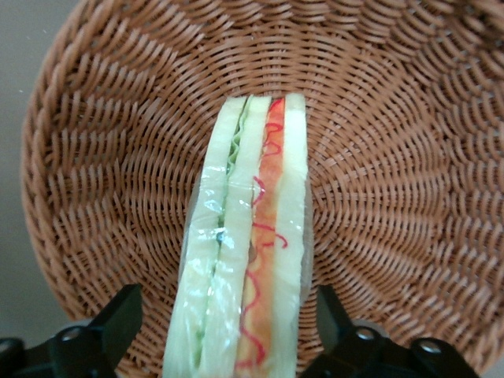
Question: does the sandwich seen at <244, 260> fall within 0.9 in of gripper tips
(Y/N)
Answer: N

